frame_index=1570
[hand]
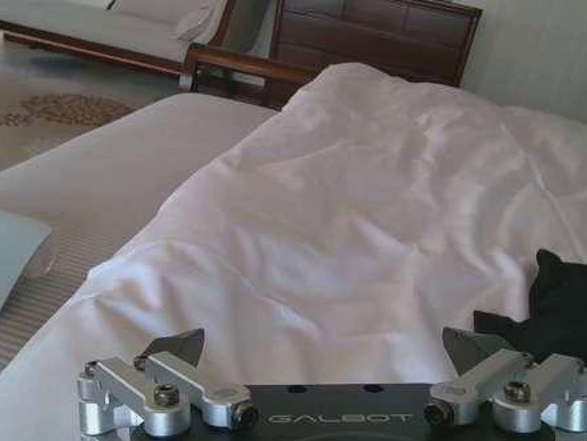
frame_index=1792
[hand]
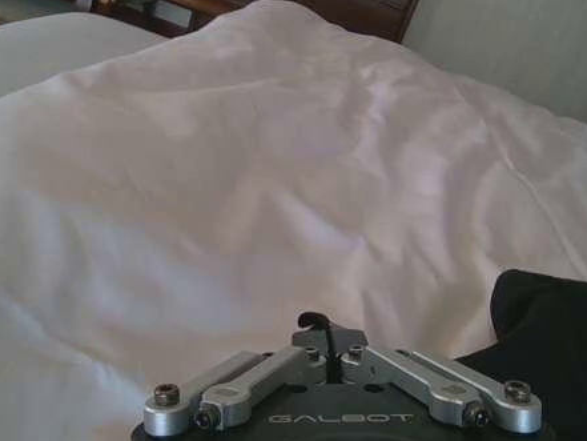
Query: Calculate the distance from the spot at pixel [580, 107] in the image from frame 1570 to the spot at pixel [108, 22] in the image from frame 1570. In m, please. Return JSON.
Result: {"estimate_m": 3.06}
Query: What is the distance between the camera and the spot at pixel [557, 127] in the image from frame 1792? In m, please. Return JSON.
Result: {"estimate_m": 1.11}
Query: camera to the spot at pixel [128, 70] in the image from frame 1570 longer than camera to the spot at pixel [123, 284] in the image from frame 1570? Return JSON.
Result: {"estimate": true}
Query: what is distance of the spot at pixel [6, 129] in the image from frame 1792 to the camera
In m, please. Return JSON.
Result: {"estimate_m": 0.27}
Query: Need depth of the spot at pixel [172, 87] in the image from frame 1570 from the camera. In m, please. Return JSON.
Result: {"estimate_m": 3.52}
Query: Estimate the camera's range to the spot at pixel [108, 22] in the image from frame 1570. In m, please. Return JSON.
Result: {"estimate_m": 3.20}
